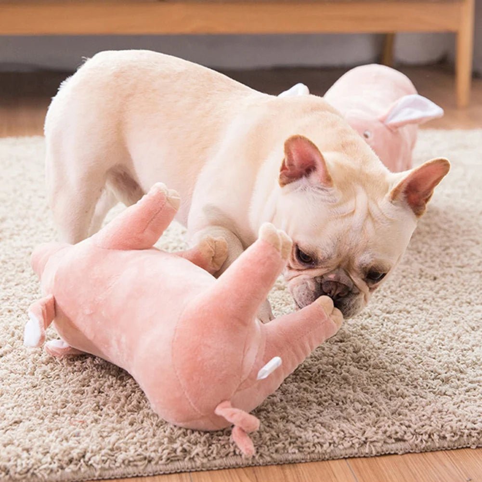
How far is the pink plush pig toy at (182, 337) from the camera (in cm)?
124.0
